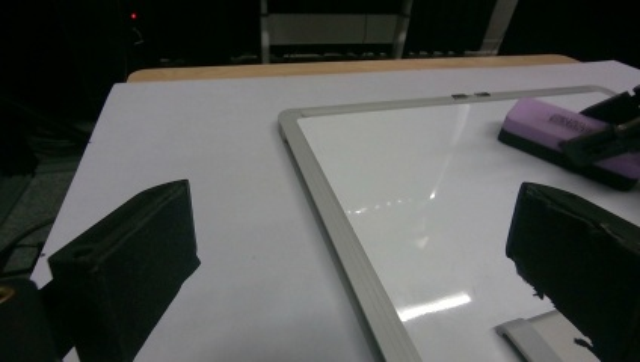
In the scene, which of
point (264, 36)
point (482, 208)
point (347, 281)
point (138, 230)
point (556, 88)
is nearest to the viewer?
point (138, 230)

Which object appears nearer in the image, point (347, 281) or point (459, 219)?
point (347, 281)

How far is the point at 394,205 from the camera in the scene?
23.5 cm

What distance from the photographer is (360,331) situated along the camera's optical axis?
0.171 m

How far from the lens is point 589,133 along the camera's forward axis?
256mm

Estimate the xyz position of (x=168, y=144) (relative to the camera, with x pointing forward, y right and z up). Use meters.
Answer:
(0.290, -0.134, 0.033)

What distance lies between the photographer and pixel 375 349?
0.163 meters

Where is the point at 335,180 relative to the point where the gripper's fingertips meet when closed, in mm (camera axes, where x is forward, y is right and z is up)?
(139, 3, 7)

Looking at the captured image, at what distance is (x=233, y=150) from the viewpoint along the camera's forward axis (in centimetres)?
28.9

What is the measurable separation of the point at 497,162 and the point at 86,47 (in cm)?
141.5

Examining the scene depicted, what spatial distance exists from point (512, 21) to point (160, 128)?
1501mm

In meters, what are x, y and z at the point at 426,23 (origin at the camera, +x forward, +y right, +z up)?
(2.166, 0.718, 1.050)

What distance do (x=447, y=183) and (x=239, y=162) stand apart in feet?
0.561

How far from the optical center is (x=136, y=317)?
2.57 inches

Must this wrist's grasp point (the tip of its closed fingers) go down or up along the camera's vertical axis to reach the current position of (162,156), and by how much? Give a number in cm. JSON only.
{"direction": "up", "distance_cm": 2.8}

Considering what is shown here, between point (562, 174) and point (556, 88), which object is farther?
point (556, 88)

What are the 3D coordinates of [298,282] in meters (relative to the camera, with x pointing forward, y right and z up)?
(0.192, -0.012, -0.060)

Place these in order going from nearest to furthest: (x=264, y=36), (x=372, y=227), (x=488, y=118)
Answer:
(x=372, y=227) → (x=488, y=118) → (x=264, y=36)

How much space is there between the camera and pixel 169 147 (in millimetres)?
287

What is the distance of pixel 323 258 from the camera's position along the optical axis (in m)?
0.206

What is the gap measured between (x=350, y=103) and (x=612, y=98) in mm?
236

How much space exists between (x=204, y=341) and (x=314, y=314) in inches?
2.26

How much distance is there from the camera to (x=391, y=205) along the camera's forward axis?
0.771ft

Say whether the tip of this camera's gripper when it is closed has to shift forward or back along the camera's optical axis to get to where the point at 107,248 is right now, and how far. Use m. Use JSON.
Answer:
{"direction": "back", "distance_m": 0.054}

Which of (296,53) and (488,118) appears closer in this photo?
(488,118)

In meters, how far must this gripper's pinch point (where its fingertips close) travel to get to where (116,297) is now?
0.073

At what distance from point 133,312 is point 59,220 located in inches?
7.96
